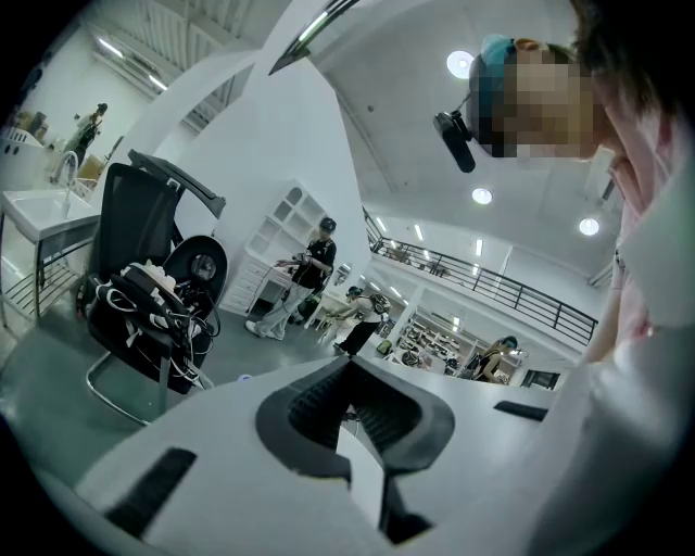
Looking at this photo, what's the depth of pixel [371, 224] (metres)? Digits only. 6.14
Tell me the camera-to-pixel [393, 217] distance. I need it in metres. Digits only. 6.36
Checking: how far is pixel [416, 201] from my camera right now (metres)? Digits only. 5.46
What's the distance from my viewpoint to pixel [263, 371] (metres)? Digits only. 1.25
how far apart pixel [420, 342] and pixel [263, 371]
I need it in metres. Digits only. 4.35
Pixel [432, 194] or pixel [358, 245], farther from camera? pixel [432, 194]
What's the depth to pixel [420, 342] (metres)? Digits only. 4.32
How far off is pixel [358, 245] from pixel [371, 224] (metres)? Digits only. 3.02
